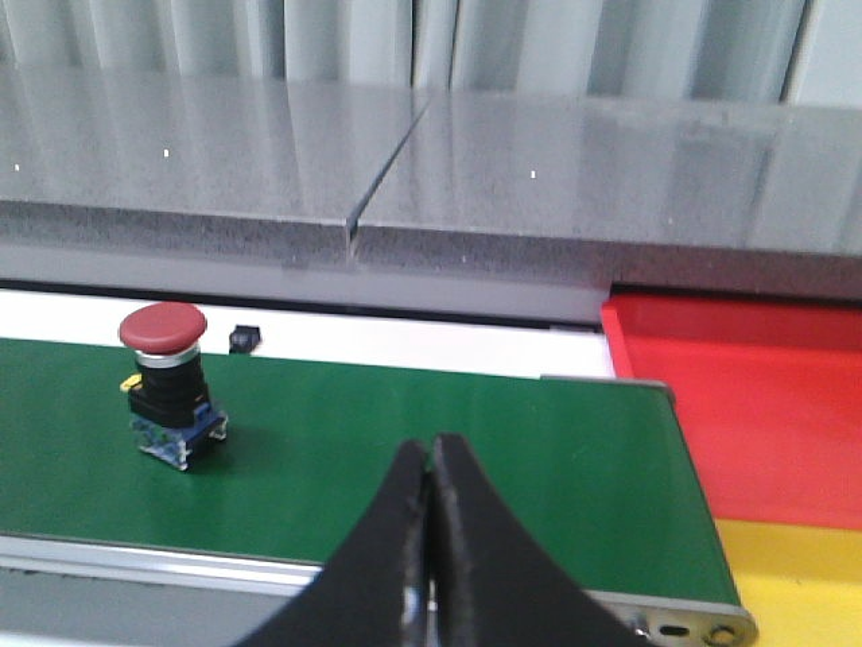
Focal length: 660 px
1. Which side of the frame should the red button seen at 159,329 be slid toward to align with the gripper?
right
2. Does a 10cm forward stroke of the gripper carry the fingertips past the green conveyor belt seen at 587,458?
nope
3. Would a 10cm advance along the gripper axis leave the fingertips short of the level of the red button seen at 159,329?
yep
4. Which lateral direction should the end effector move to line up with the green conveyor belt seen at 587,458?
right
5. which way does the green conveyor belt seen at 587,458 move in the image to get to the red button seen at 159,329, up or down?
up
